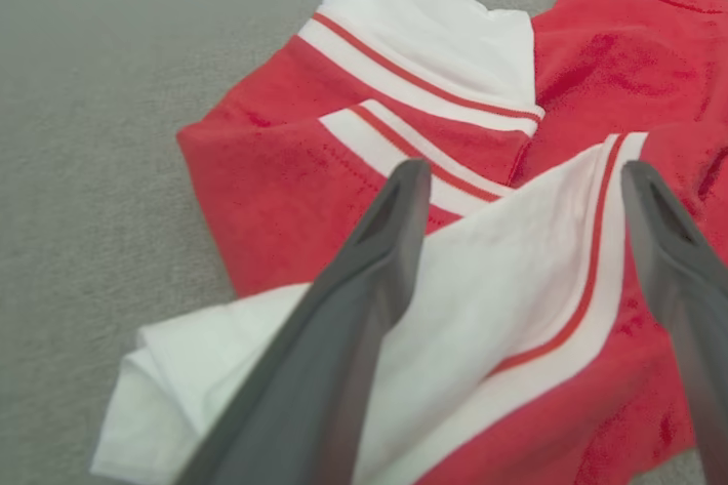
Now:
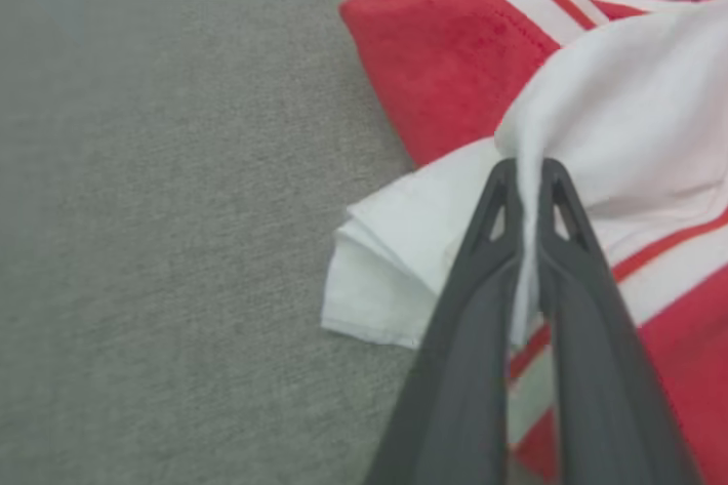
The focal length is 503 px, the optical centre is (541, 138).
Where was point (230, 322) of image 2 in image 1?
[26, 477]
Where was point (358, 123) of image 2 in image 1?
[195, 250]
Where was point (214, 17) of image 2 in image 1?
[72, 135]
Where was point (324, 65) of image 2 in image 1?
[173, 186]
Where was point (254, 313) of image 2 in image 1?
[52, 467]
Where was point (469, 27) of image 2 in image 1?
[291, 160]
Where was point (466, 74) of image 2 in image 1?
[288, 206]
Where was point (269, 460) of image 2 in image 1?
out of view
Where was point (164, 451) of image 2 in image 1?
out of view
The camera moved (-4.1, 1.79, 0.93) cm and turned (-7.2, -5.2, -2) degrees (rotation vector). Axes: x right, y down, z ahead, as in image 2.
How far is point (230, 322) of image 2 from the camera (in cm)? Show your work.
In image 1: (26, 477)
Lens distortion: too large to triangulate
Estimated depth ≈ 13.2 cm
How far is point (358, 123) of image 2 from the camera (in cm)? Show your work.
In image 1: (195, 250)
Lens distortion: small
Without the rotation = (195, 250) rotated by (7.2, 5.2, 2) degrees = (261, 170)
Disparity in x = 261 - 358 = -97 px
Pixels from centre = 261 - 541 = -280 px
Depth = (focal length × move right - pixels from centre × move ahead) / disparity = (503 × (-4.1) - (-280) × 0.93) / (-97) = (-2062.3 - (-260.4)) / (-97) = -1801.9 / (-97) = 18.6 cm
